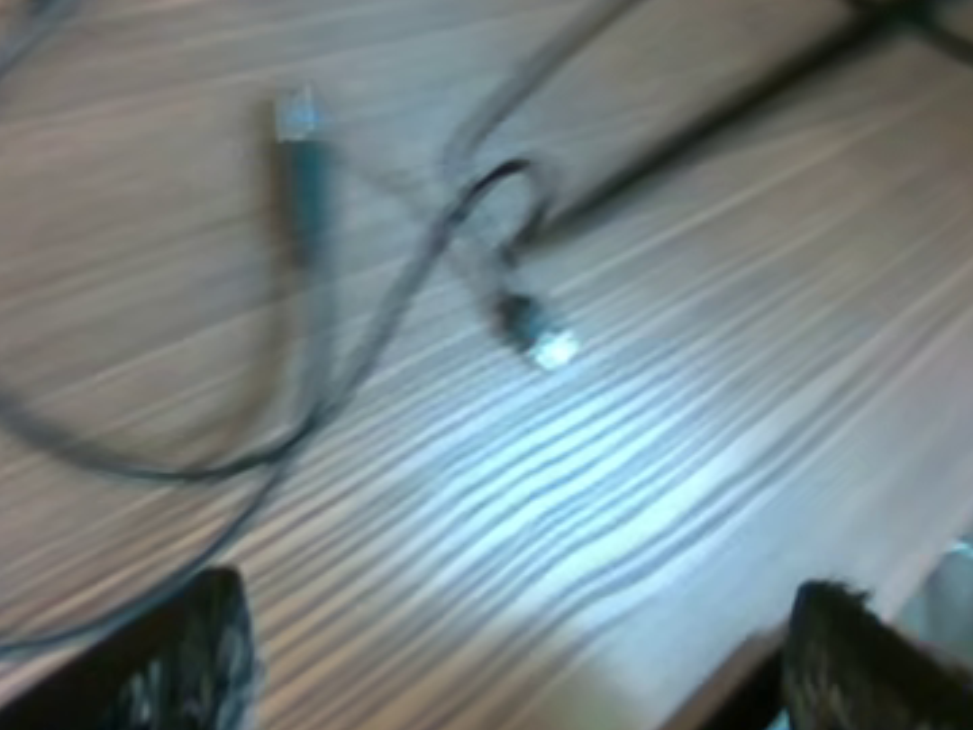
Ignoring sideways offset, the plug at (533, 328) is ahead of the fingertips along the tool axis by 0.207 metres.
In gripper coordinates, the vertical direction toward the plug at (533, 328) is down.
